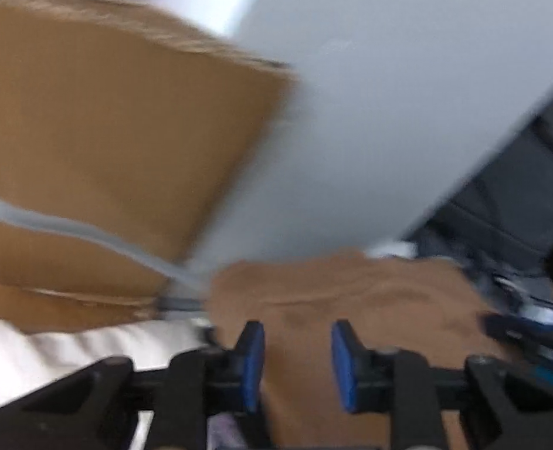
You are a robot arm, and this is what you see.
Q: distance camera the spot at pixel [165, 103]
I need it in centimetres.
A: 16.3
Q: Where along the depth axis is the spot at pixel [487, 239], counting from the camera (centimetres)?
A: 58.7
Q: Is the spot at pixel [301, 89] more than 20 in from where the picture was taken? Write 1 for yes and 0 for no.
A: 0
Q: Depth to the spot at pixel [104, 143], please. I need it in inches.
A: 6.7
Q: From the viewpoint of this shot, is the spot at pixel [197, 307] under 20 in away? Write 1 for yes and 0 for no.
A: 1
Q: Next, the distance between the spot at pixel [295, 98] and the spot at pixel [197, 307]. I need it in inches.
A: 6.9
